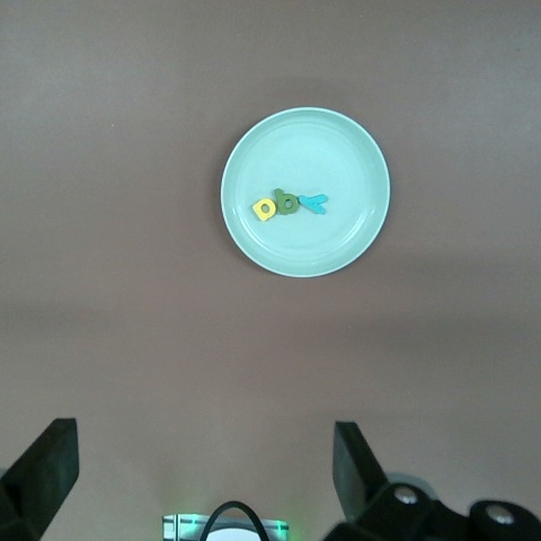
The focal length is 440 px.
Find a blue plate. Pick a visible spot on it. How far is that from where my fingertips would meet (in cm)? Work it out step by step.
Where the fingertips would meet: at (209, 431), depth: about 16.4 cm
Blue plate: at (307, 151), depth: about 52.0 cm
Forward = object depth - fingertip depth = 52.0 - 16.4 = 35.6 cm
Right of the fingertips: about 9.3 cm
Down from the fingertips: about -20.4 cm
Straight-line distance = sqrt(forward^2 + right^2 + down^2) = sqrt(35.6^2 + 9.3^2 + (-20.4)^2) = 42.1 cm
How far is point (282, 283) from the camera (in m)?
0.571
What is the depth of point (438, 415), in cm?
61.5
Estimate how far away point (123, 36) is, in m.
0.497
